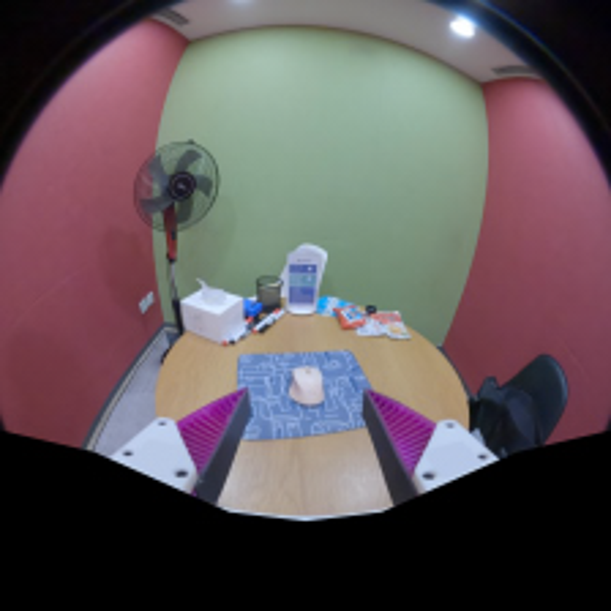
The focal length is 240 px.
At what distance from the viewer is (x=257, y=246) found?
4.887 feet

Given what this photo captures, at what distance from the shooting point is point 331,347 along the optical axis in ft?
2.15

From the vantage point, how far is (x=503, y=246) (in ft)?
3.85

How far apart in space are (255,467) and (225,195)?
145.1 centimetres

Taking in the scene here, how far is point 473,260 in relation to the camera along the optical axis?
1526mm

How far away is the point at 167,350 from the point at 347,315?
4.455 ft

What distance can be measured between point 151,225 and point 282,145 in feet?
2.87

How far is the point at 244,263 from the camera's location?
1.53 metres

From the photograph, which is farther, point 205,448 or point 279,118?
point 279,118

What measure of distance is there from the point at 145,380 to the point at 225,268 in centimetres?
94.4

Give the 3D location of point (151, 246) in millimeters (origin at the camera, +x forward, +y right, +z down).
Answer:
(1415, -1110, -416)

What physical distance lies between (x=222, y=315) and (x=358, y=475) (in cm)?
47.8

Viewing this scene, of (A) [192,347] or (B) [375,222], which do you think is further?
(B) [375,222]

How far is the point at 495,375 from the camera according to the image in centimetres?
117.9

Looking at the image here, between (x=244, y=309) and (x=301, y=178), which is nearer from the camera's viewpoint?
(x=244, y=309)

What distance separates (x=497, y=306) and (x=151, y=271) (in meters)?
2.48

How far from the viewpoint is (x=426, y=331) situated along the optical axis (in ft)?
6.02

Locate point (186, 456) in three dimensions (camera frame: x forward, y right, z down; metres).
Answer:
(0.071, -0.047, 0.060)

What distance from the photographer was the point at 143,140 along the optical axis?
3.047 feet

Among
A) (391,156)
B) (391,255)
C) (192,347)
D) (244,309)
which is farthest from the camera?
(391,255)

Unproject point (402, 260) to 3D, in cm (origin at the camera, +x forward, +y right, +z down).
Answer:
(155.0, 67.0, -30.8)

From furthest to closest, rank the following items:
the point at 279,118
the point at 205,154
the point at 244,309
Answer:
the point at 279,118, the point at 205,154, the point at 244,309

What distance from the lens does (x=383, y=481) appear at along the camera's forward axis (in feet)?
1.00
